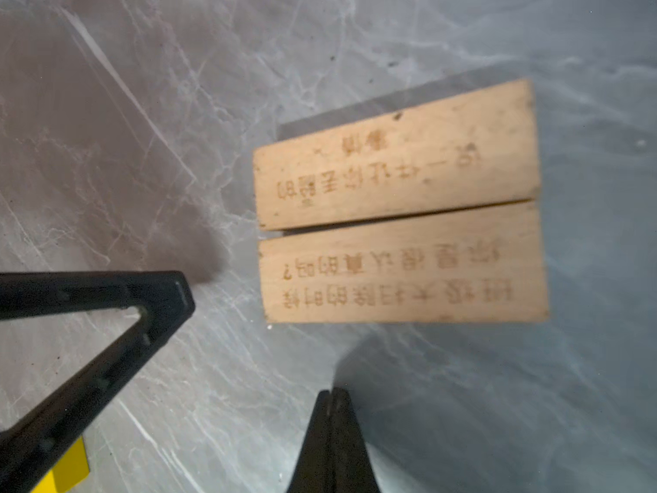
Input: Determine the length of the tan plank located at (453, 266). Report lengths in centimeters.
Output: 7.4 centimeters
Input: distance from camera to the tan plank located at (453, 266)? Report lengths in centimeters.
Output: 7.0 centimeters
